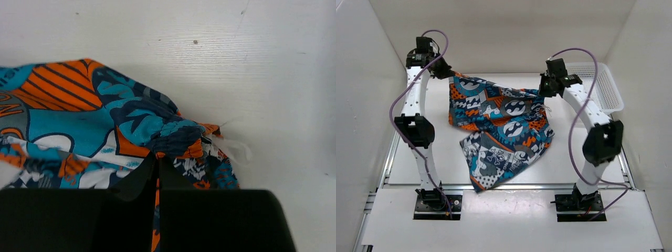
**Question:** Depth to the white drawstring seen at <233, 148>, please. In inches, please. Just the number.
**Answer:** 12.4

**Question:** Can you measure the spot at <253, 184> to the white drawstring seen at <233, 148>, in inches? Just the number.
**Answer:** 2.5

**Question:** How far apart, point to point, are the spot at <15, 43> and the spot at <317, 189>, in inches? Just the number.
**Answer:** 22.3

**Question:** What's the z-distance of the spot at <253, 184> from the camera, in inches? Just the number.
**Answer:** 12.5

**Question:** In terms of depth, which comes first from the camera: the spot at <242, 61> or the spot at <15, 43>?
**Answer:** spot at <242, 61>

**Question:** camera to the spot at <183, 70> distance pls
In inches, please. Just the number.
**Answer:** 12.3

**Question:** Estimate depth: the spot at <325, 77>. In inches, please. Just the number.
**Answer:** 10.6

